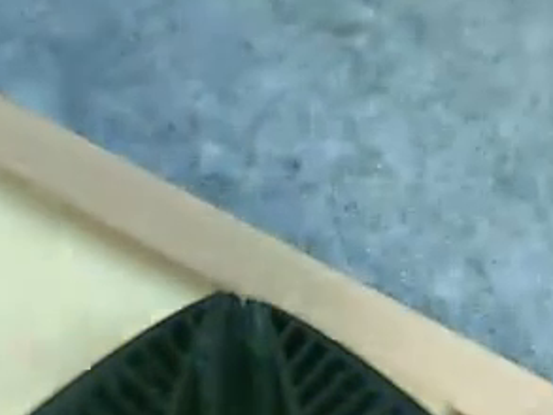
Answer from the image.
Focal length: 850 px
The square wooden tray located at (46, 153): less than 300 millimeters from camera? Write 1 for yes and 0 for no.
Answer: 1
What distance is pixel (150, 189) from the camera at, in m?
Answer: The distance from the camera to pixel (150, 189) is 0.129 meters.
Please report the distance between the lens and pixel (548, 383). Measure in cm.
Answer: Pixel (548, 383) has a depth from the camera of 12.9 centimeters.
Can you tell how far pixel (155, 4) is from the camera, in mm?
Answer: The z-distance from the camera to pixel (155, 4) is 136 millimeters.
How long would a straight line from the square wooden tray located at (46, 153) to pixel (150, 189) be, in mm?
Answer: The square wooden tray located at (46, 153) and pixel (150, 189) sit about 16 millimeters from each other.
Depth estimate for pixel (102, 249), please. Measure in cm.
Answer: The range from the camera to pixel (102, 249) is 13.3 centimeters.
